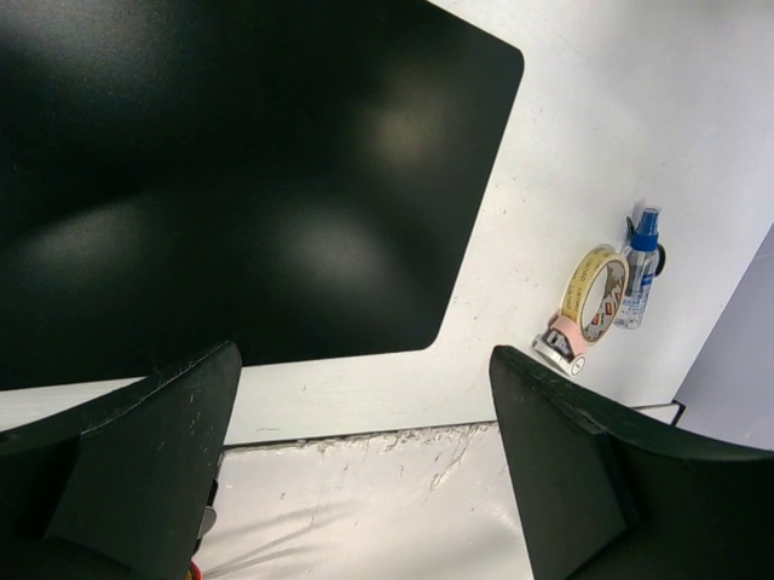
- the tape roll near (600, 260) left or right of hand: Right.
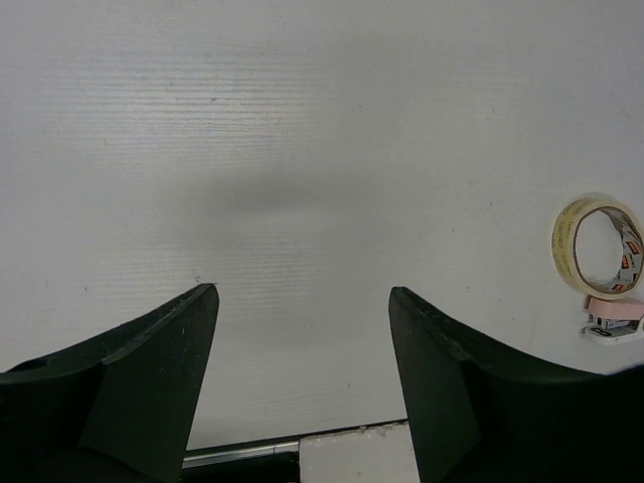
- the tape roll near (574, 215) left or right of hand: Right.
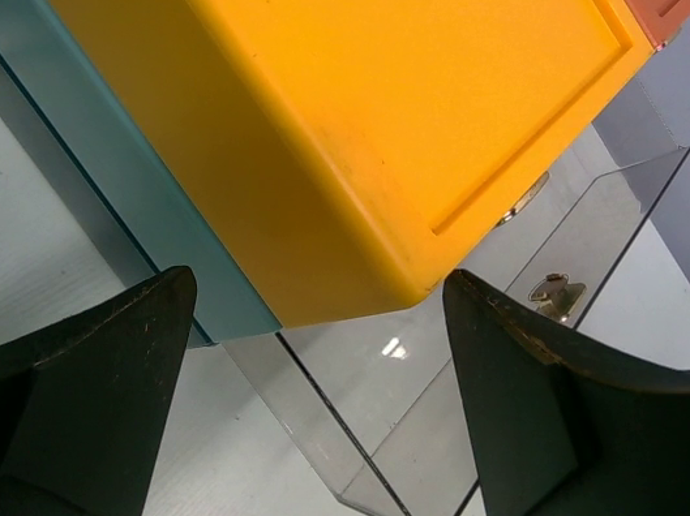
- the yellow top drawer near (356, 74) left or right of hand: Right.
